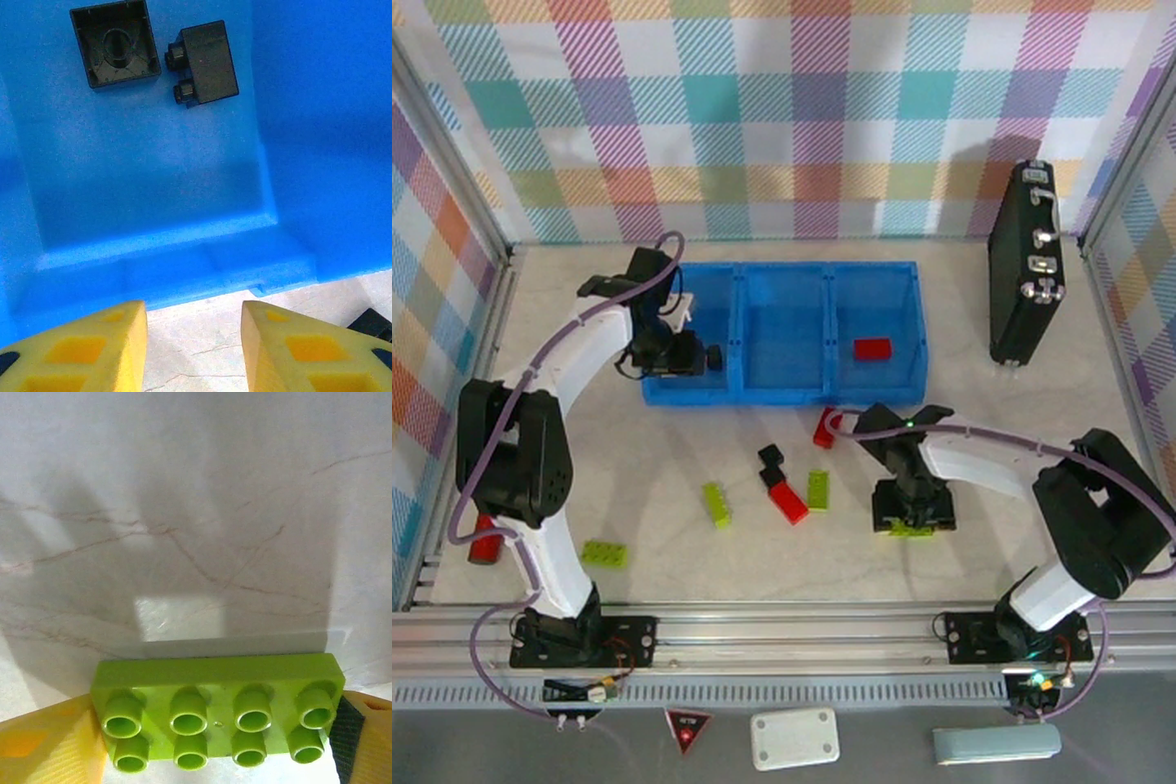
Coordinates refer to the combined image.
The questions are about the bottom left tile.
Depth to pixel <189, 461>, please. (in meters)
0.061
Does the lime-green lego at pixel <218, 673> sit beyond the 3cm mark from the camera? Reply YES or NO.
YES
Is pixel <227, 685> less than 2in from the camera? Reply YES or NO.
NO
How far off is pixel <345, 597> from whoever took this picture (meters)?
0.078
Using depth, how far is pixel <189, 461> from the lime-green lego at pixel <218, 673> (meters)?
0.050
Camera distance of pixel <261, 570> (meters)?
0.073
